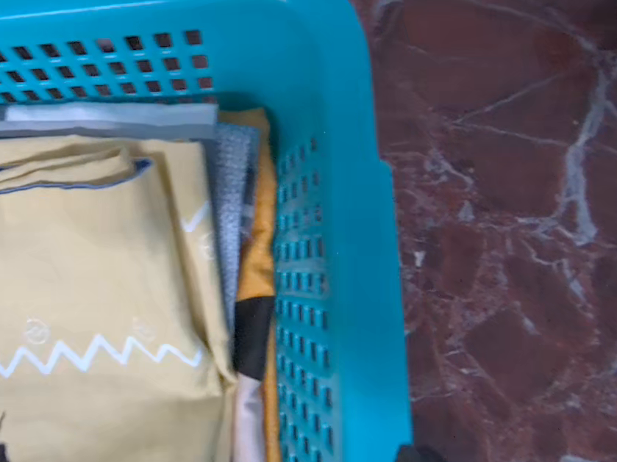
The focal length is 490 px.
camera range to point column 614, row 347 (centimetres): 25.2
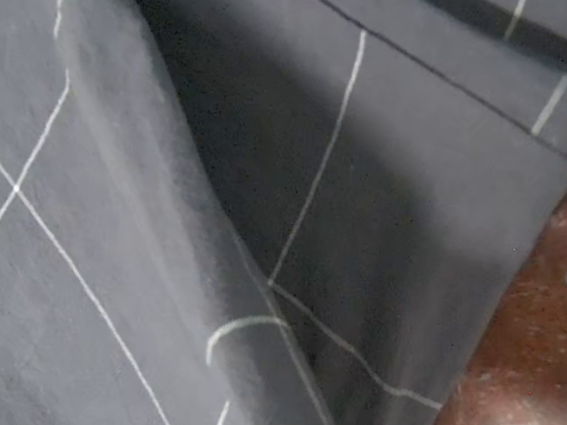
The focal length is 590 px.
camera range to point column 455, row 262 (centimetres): 14.4
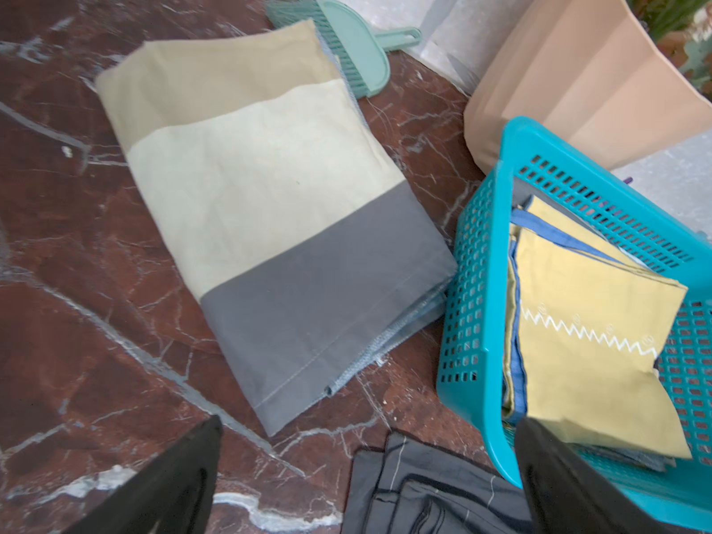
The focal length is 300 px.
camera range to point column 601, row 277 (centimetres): 29.9
